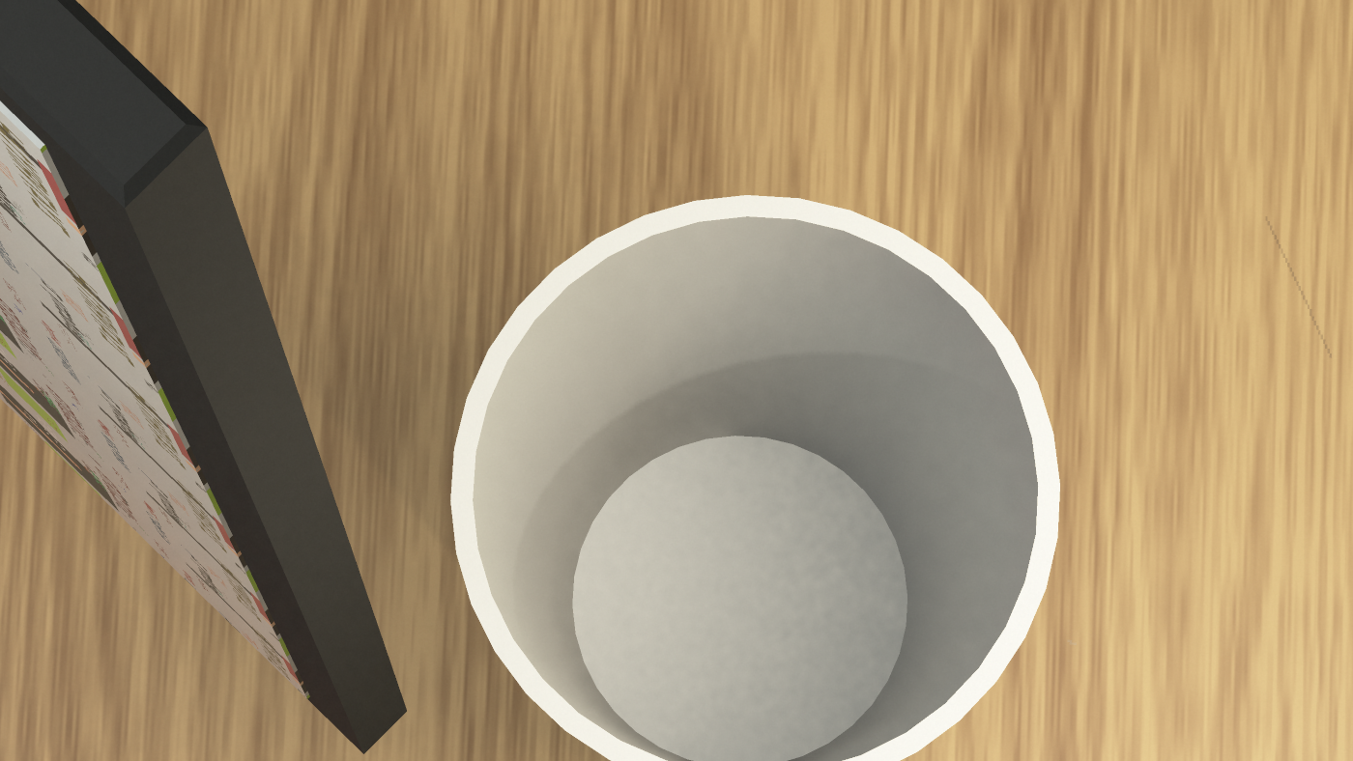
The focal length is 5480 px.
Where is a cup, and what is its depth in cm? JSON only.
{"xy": [755, 489], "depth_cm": 85.3}
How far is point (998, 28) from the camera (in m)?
0.870
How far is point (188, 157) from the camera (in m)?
0.380
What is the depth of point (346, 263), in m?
0.863
